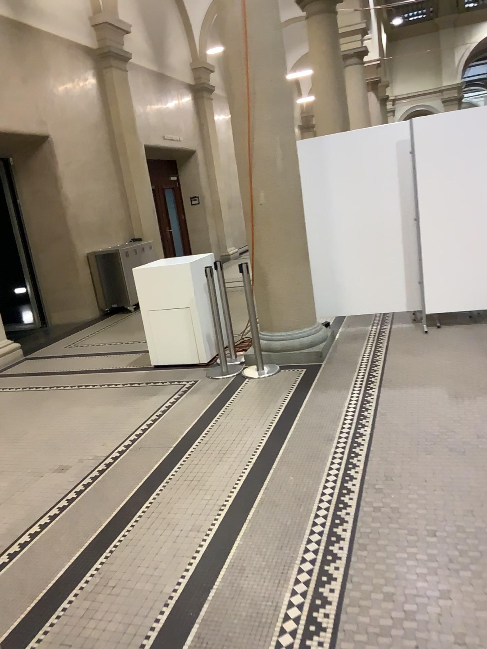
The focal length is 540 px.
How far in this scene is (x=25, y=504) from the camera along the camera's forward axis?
3010mm

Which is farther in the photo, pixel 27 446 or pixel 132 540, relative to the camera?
pixel 27 446

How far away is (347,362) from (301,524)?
2.28 meters

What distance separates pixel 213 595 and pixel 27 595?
2.61 ft

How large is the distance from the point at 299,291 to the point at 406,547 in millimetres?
2786

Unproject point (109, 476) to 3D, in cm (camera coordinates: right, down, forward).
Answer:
(-79, 94, 320)

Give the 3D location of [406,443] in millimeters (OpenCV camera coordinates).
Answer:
(930, 719, 3074)

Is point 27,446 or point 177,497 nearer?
point 177,497

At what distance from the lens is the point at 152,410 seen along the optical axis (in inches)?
162

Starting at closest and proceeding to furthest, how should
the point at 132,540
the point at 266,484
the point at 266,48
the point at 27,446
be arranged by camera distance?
1. the point at 132,540
2. the point at 266,484
3. the point at 27,446
4. the point at 266,48

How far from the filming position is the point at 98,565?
2.40 m

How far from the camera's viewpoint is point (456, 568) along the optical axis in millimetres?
2074

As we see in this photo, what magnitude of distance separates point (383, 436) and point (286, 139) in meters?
2.62

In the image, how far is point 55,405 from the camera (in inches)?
180

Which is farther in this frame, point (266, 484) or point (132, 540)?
point (266, 484)

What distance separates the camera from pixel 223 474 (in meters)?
3.02

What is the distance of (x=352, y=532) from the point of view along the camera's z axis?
7.75ft

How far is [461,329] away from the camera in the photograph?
4992 mm

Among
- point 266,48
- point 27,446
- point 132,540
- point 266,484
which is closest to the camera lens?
point 132,540

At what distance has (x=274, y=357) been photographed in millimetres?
4902

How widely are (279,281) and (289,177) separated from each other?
882 millimetres

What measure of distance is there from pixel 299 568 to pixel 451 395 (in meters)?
1.90

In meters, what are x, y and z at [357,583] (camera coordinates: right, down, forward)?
(0.44, 1.02, 2.07)
